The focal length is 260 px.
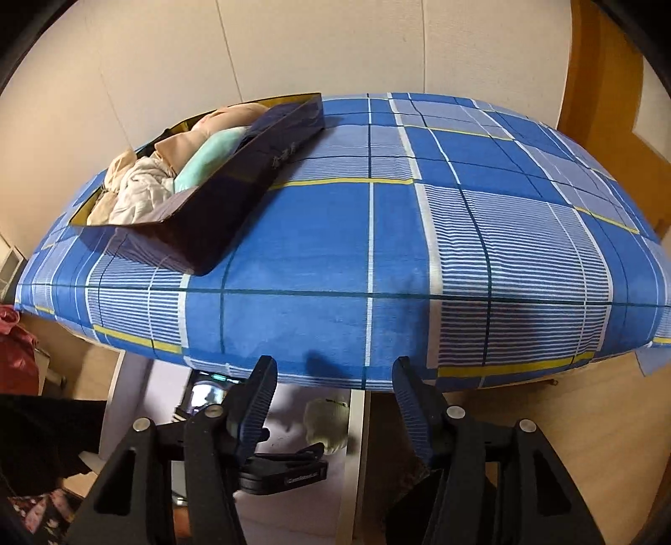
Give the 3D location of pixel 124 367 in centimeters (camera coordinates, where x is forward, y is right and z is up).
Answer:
(33.4, -37.8, -13.6)

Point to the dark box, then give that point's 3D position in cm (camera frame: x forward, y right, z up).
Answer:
(235, 197), at (17.1, -7.3, 7.0)

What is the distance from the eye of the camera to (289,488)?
158 mm

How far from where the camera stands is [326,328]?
0.149 meters

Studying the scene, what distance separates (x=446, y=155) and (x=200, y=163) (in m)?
0.241

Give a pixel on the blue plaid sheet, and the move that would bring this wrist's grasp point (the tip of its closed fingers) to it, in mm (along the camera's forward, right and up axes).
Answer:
[420,235], offset (28, 54, 73)

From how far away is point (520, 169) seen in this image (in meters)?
0.205

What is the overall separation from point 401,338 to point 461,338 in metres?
0.037

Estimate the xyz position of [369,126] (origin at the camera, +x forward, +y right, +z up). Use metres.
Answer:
(0.274, 0.044, 0.209)

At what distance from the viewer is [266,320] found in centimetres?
15.4

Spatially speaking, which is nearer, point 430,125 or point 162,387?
point 430,125

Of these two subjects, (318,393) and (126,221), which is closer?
(126,221)

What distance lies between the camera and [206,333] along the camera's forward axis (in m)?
0.159

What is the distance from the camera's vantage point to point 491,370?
13.9cm

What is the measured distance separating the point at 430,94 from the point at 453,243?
44.6 cm

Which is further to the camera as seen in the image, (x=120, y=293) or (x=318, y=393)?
(x=318, y=393)

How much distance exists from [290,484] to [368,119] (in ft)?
1.377

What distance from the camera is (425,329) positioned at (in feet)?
0.466

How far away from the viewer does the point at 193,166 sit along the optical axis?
0.635ft
